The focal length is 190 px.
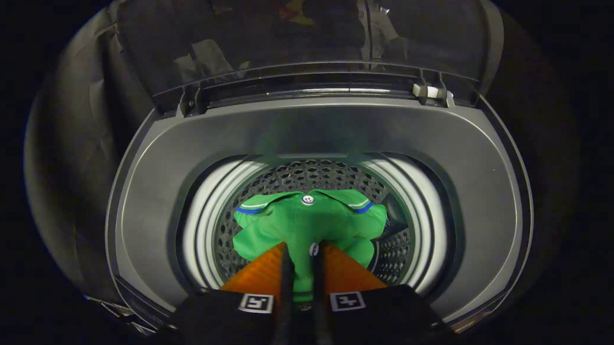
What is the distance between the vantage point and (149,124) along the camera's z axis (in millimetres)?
151

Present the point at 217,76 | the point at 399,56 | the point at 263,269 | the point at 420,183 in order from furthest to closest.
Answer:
the point at 420,183
the point at 217,76
the point at 399,56
the point at 263,269

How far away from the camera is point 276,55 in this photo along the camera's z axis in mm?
131

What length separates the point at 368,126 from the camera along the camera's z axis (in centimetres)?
14.7

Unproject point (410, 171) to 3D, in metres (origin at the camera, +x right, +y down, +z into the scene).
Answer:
(0.108, 0.000, 0.181)

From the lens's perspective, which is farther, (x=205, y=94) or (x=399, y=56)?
(x=205, y=94)

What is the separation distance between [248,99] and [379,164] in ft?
0.483

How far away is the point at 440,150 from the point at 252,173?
0.193m

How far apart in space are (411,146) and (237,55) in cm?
18.4

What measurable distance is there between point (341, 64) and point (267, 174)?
144 millimetres

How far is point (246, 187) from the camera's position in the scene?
20.1 centimetres

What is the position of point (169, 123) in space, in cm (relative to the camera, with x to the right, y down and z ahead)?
(-13.4, -5.5, 14.8)

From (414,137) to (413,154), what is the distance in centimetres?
2.7

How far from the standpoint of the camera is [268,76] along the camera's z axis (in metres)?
0.150

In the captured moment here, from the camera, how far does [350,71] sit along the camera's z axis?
0.468ft

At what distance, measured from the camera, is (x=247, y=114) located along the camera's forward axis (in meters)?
0.142

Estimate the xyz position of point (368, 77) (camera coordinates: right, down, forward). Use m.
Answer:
(0.055, -0.095, 0.145)

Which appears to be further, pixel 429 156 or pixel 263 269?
pixel 429 156

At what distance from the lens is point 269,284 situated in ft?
0.260

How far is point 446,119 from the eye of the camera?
0.123 meters

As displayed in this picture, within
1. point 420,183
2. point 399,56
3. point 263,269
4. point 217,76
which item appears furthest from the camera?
point 420,183

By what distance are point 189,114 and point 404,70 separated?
203 millimetres

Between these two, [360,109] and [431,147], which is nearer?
[360,109]
